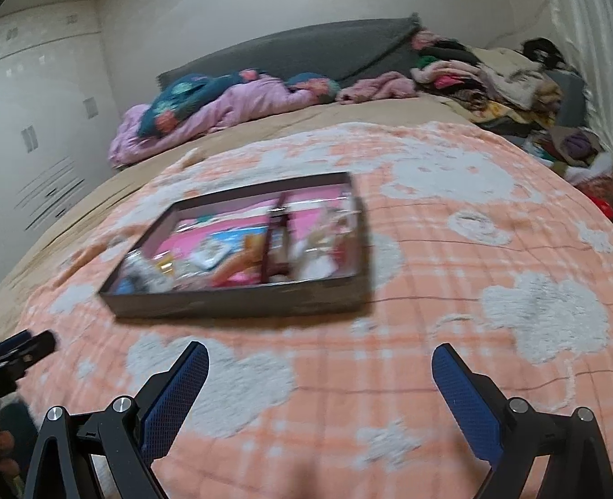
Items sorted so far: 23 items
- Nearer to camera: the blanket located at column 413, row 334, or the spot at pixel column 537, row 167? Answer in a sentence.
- Between the blanket located at column 413, row 334 and the spot at pixel column 537, row 167, the one that comes first in depth is the blanket located at column 413, row 334.
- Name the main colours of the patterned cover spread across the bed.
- The patterned cover is mainly peach-orange and white.
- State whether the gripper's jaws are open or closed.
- Open
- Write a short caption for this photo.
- A robot gripper reaches over a bed where a shallow box of assorted items sits in front of heaped fabrics.
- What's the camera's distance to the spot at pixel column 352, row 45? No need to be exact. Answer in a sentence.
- Measured from the camera, the spot at pixel column 352, row 45 is 63 in away.
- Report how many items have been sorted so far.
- 23 items
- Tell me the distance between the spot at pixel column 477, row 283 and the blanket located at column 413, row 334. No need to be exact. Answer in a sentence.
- The 3D distance between the spot at pixel column 477, row 283 and the blanket located at column 413, row 334 comes to 3 in.
